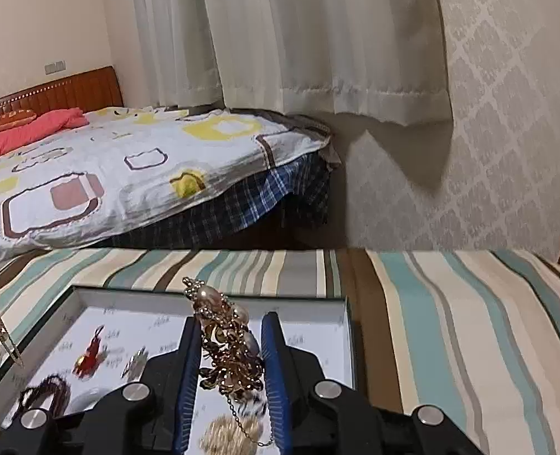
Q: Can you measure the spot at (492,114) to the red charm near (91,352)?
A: 83.7 centimetres
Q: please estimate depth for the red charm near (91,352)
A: 29.5 centimetres
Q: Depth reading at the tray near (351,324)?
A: 30.3 centimetres
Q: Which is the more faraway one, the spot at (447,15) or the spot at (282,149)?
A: The spot at (282,149)
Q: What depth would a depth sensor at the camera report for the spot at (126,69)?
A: 222.3 centimetres
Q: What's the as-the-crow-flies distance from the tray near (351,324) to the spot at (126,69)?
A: 262.9 centimetres
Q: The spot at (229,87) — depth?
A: 117.5 centimetres
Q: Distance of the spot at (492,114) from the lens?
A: 61.7 centimetres
